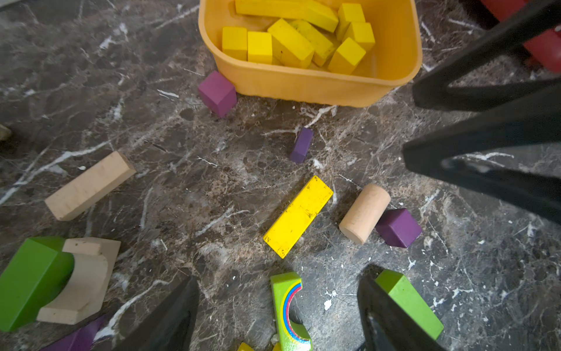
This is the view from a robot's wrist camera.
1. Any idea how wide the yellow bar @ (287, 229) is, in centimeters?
3.0 centimeters
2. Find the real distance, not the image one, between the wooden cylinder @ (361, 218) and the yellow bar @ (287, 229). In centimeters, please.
7.9 centimeters
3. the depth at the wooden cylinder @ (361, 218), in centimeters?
20.9 centimeters
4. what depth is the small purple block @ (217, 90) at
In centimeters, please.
21.9 centimeters
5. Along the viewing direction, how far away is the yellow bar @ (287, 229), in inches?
8.3 inches
